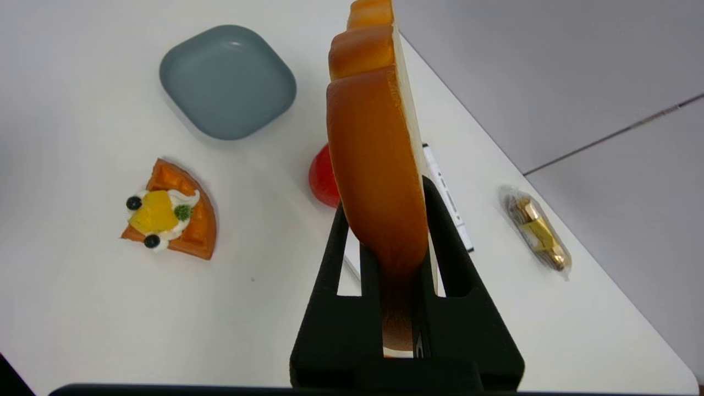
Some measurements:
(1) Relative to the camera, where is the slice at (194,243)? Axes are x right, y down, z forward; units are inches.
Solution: (-6.1, 1.7, 13.6)
